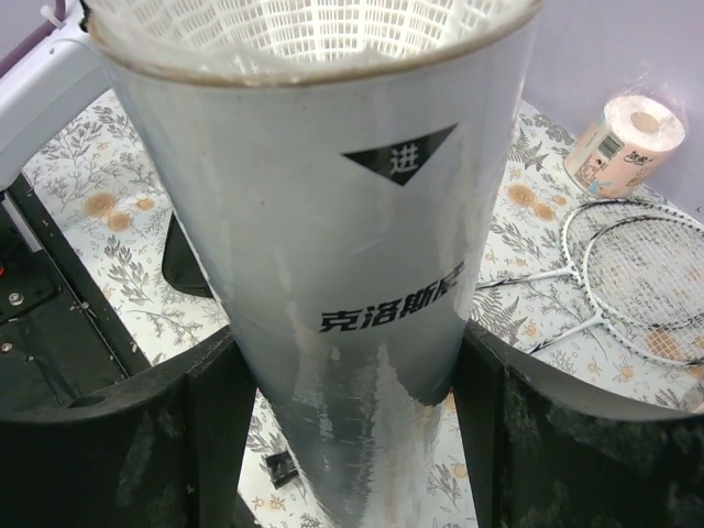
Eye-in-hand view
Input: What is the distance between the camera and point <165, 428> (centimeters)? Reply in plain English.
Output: The camera is separated from point <165, 428> by 7.5 cm.
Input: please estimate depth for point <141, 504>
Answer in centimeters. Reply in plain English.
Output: From the viewpoint of this photo, point <141, 504> is 6.9 cm away.
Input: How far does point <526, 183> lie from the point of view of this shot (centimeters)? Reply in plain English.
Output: Point <526, 183> lies at roughly 63.7 cm from the camera.
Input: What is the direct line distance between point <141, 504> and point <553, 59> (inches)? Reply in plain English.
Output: The Euclidean distance from point <141, 504> to point <553, 59> measures 30.9 in.
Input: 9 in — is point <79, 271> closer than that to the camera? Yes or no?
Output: No
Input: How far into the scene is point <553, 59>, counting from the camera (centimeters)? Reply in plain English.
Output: Point <553, 59> has a depth from the camera of 67.1 cm.
